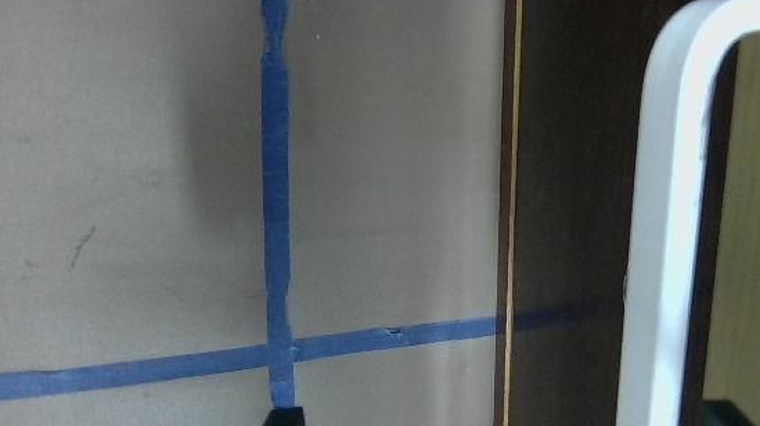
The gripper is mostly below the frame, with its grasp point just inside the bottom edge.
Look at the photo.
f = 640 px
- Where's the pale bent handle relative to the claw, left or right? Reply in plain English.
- With the gripper as reference, the pale bent handle sits to the right.
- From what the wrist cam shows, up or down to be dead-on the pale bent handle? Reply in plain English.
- In my own camera frame, to point at the pale bent handle I have to go up.
